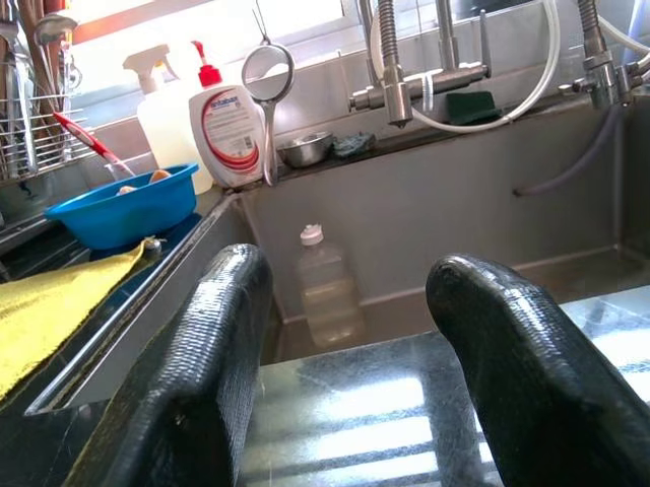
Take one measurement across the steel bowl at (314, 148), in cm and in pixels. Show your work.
Real size ≈ 7.2 cm
Edge pixels: (283, 159), (332, 142)
Apparent size = sqrt((332 - 283)^2 + (159 - 142)^2) = 52 px
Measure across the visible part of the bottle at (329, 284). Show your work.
Real size ≈ 7.4 cm
Edge pixels: (301, 291), (353, 280)
Apparent size = sqrt((353 - 301)^2 + (291 - 280)^2) = 53 px
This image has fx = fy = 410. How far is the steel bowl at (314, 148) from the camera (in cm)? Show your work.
Distance from the camera = focal length * real size / apparent size = 410 * 7.2 / 52 = 56.8 cm
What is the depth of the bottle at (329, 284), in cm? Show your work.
Distance from the camera = focal length * real size / apparent size = 410 * 7.4 / 53 = 57.2 cm
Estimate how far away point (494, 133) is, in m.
0.536
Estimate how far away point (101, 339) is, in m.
0.251
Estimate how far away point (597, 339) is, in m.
0.123
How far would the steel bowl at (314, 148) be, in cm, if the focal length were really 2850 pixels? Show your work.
Distance from the camera = focal length * real size / apparent size = 2850 * 7.2 / 52 = 394.6 cm
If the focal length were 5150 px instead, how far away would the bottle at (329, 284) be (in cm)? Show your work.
Distance from the camera = focal length * real size / apparent size = 5150 * 7.4 / 53 = 719.1 cm
